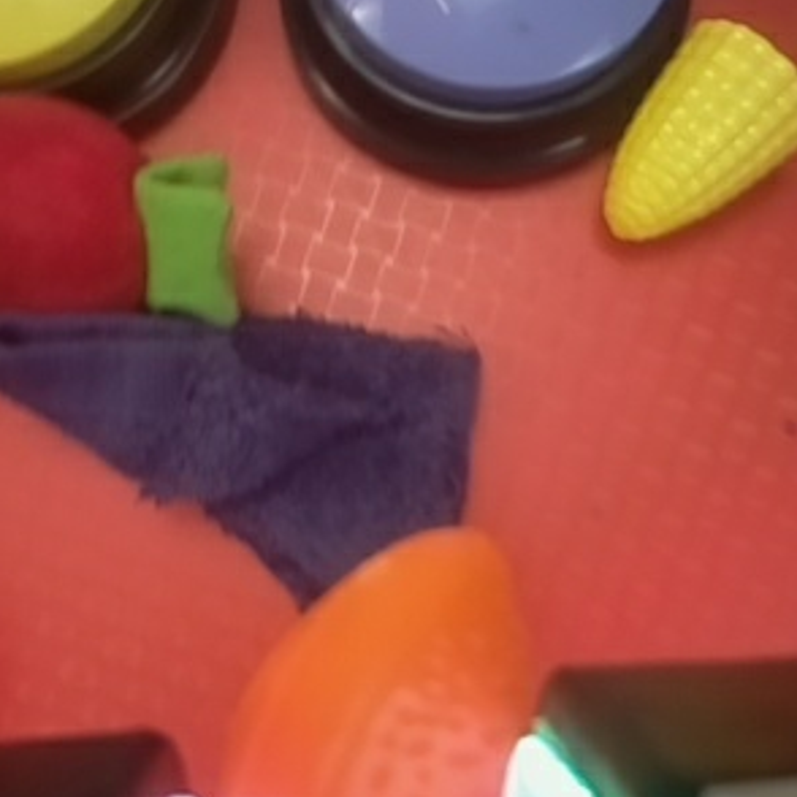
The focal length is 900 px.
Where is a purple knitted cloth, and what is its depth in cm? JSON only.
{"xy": [310, 432], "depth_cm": 16.8}
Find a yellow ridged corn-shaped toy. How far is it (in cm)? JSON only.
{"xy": [730, 107], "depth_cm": 16.7}
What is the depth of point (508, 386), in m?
0.197
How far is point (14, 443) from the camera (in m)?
0.199
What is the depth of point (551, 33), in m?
0.163
